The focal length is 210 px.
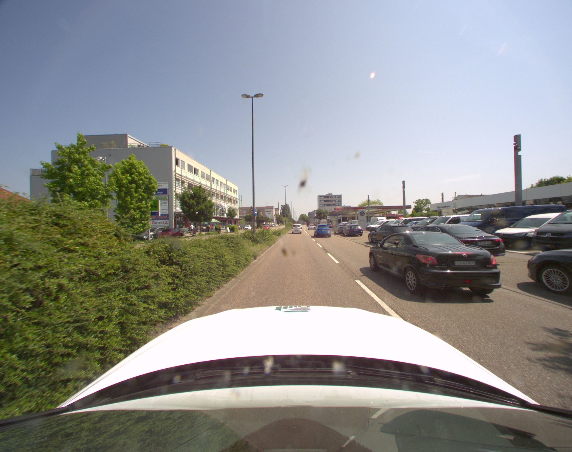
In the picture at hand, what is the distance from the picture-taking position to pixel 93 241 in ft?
7.66

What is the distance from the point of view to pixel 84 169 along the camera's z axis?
553 inches

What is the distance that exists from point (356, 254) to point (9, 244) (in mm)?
11163

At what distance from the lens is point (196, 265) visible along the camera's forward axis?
3786 mm

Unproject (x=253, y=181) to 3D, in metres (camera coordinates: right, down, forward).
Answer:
(-2.48, -2.86, 14.40)

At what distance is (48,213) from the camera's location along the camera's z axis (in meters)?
2.12

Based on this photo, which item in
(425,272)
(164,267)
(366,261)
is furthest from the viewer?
(366,261)

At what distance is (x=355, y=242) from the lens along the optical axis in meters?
18.5

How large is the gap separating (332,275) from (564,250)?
5.08m

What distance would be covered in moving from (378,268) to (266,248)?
305 inches

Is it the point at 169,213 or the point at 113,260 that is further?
the point at 169,213

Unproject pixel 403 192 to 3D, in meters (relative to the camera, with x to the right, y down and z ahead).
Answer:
(17.02, -4.71, 31.96)

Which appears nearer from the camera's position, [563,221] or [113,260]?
[113,260]

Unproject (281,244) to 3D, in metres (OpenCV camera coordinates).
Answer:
(-0.67, 1.55, 17.24)

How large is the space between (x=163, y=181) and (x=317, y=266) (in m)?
35.1

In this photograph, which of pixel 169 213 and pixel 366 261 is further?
pixel 169 213

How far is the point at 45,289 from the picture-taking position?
170cm

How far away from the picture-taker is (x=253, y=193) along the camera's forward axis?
567 inches

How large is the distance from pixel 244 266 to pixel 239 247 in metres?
0.91

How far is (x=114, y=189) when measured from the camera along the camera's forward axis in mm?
15179

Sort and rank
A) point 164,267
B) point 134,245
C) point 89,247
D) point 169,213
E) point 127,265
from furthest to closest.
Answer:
point 169,213, point 164,267, point 134,245, point 127,265, point 89,247

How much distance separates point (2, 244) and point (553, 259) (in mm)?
8427

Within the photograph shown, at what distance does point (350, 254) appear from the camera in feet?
36.7
